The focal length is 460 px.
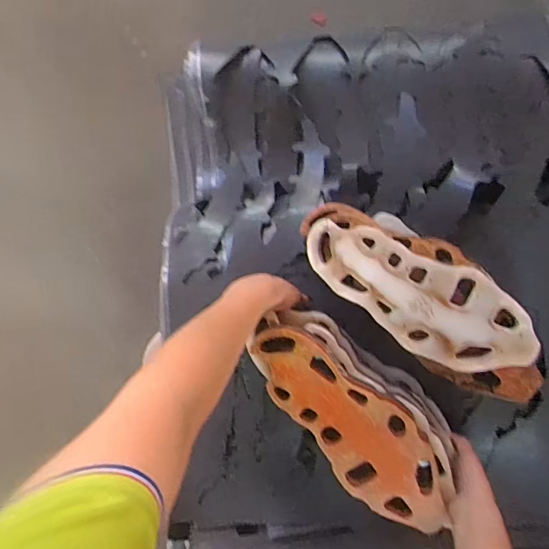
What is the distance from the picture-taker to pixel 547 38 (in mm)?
676

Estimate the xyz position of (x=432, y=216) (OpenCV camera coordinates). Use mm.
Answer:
(210, -77, 592)

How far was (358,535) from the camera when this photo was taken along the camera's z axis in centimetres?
62.3

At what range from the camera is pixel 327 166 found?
688 mm

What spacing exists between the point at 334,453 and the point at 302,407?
0.066 meters

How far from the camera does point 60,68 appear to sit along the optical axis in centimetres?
108.9

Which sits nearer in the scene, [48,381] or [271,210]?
[271,210]

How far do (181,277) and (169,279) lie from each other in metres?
0.017

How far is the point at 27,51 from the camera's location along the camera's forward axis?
3.588 ft

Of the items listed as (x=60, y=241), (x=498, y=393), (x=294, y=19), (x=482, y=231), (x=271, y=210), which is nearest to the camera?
(x=498, y=393)

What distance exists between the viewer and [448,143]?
2.286ft

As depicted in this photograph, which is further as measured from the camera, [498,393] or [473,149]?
[473,149]

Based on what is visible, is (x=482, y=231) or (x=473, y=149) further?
(x=473, y=149)

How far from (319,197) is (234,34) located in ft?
1.821

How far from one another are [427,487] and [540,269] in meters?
0.318

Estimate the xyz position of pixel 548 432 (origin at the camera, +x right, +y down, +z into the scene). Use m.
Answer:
(0.362, 0.208, 0.588)

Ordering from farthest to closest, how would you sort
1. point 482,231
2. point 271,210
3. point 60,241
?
point 60,241 → point 271,210 → point 482,231

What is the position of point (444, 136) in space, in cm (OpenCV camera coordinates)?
(27.1, -22.0, 70.5)

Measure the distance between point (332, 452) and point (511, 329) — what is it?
0.242 m

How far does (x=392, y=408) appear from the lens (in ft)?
1.649

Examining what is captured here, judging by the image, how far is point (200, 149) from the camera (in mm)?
778

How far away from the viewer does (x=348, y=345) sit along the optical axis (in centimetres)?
55.4

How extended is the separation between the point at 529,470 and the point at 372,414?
0.925ft
